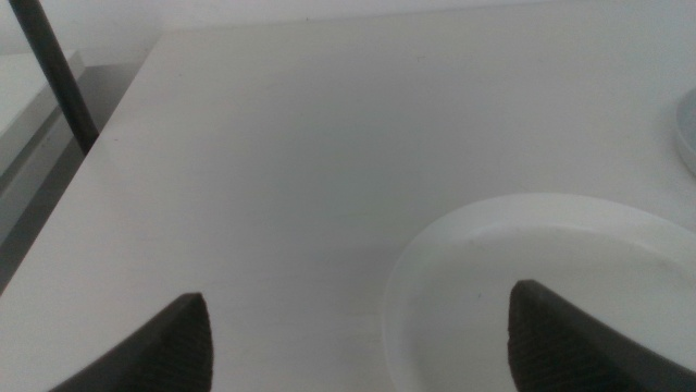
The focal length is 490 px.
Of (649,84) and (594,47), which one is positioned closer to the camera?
(649,84)

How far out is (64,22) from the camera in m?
0.575

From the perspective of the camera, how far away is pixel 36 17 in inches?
13.77

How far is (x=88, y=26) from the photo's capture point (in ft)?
1.899

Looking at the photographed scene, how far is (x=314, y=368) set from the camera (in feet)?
0.794

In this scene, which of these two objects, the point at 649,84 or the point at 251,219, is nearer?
the point at 251,219

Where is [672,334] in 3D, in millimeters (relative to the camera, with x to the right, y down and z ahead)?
(159, 68, 241)

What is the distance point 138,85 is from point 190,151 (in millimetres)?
147

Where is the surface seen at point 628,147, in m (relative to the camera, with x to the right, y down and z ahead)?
(0.205, -0.036, 0.363)

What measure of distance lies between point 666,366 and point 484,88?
392 millimetres

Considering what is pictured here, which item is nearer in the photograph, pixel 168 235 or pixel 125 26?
pixel 168 235

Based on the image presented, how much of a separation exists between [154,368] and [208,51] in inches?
20.03

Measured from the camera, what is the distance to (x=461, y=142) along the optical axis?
1.254 feet

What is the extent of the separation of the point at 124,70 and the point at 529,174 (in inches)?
19.79

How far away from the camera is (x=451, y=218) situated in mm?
297

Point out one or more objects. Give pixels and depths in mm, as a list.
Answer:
- white bowl [544, 272]: 277 mm
- dark pole [54, 76]: 376 mm

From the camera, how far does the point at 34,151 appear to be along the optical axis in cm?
44.5

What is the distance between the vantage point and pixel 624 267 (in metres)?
0.274
